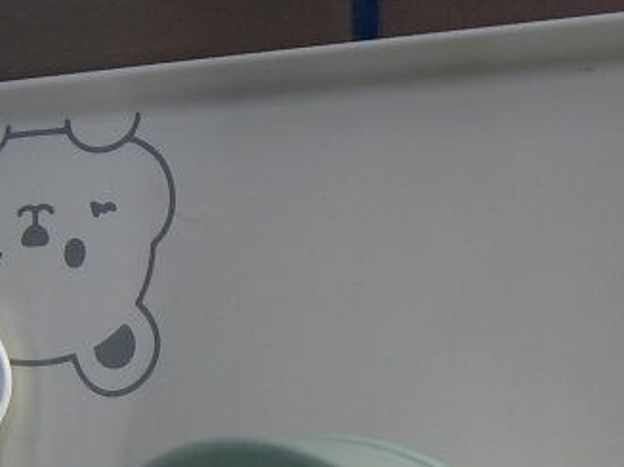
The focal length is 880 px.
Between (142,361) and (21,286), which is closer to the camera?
(142,361)

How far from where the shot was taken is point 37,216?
1.091ft

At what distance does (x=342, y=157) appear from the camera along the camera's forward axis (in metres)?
0.29

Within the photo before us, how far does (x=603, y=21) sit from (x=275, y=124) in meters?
0.11

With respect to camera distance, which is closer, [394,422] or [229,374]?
[394,422]

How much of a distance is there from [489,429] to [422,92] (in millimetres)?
109

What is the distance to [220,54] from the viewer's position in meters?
0.32

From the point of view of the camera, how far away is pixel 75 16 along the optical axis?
1.115ft

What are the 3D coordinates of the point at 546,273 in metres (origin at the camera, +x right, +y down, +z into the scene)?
(0.071, 0.012, 0.261)

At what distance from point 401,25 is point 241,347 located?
0.12 metres

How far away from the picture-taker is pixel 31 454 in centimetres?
31.9

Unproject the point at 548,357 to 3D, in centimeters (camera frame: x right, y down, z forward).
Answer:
(7.1, 3.7, 25.7)

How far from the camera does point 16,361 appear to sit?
0.33m

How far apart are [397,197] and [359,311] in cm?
3.9

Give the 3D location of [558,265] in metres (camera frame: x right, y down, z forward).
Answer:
(0.074, 0.010, 0.260)

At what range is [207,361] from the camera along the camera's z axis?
0.30m

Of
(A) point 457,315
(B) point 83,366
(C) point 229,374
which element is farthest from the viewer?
(B) point 83,366

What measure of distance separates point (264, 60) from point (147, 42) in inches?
1.99

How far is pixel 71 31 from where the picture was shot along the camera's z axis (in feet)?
1.11

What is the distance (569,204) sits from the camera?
26.1 cm

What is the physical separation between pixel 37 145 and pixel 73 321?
6.6 cm

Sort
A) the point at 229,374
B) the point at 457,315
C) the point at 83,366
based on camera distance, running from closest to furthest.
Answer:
1. the point at 457,315
2. the point at 229,374
3. the point at 83,366

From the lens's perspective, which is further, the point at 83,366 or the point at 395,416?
the point at 83,366
